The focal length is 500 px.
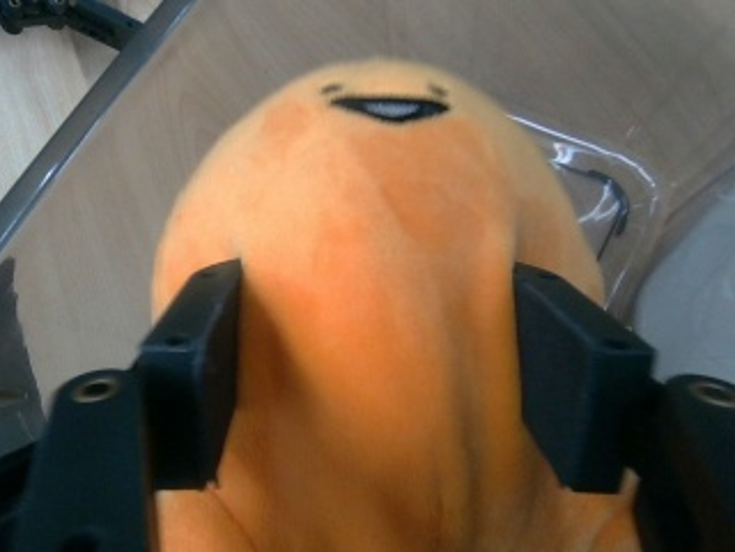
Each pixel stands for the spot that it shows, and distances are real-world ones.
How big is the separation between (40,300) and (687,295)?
0.300 metres

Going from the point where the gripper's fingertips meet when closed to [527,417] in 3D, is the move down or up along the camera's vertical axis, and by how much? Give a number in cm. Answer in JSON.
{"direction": "down", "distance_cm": 2.0}

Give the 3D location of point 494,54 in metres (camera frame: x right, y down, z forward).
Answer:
(0.065, -0.114, 0.262)

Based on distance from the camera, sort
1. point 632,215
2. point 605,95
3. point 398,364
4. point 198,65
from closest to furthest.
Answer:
point 398,364 → point 632,215 → point 605,95 → point 198,65

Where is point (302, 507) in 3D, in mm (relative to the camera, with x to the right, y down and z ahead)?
(-13, 46, 98)

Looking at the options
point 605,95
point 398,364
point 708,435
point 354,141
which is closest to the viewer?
point 708,435

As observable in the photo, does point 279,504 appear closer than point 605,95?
Yes

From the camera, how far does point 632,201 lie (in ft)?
0.752

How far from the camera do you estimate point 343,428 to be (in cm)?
9.5

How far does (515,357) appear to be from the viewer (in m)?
0.106

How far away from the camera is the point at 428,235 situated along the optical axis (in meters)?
0.116

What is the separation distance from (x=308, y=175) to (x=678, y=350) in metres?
0.168

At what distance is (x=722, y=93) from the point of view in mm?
242

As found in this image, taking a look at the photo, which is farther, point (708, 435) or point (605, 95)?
point (605, 95)

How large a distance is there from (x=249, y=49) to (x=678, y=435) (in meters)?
0.284

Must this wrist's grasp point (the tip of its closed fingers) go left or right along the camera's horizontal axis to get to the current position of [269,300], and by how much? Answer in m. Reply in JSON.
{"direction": "left", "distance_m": 0.019}

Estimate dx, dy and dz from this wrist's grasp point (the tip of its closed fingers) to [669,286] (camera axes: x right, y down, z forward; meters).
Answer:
(0.125, -0.002, 0.103)

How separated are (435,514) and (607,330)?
0.156ft

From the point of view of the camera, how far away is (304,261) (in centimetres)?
10.6

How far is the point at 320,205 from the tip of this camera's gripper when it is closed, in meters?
0.024

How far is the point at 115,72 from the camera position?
0.930ft

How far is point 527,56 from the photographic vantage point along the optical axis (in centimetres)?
25.9

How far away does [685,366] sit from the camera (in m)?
0.205

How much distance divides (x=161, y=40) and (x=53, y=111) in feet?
0.256

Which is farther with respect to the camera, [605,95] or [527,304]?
[605,95]

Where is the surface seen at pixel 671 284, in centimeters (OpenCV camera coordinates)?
(12.4, 0.3, 21.6)

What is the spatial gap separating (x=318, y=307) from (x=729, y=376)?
0.182 metres
